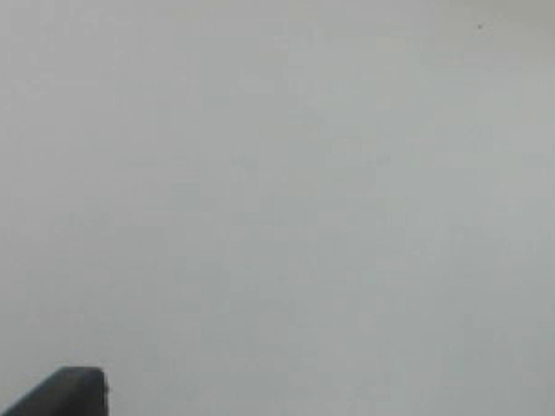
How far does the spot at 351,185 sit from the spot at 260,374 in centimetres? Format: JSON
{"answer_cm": 9.7}
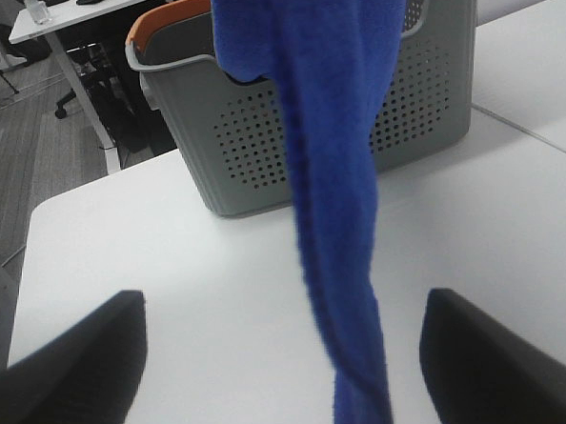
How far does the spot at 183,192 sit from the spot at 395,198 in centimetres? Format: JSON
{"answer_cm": 23.2}
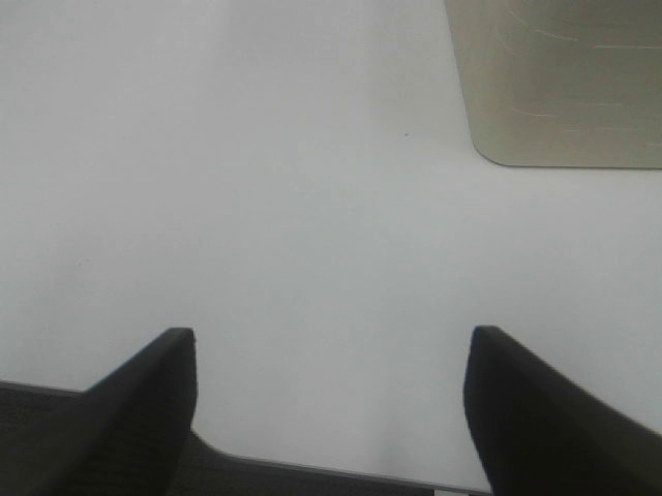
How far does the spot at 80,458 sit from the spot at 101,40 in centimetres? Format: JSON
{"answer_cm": 54.6}
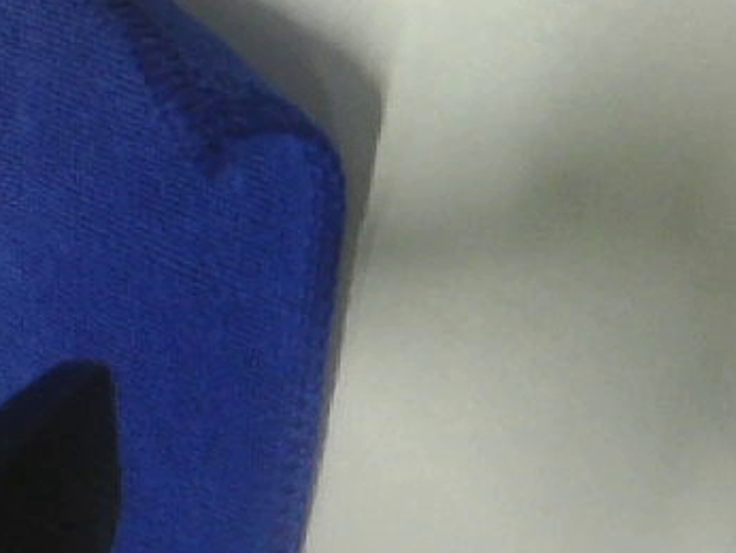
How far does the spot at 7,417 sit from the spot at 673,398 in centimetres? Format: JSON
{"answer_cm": 8.1}
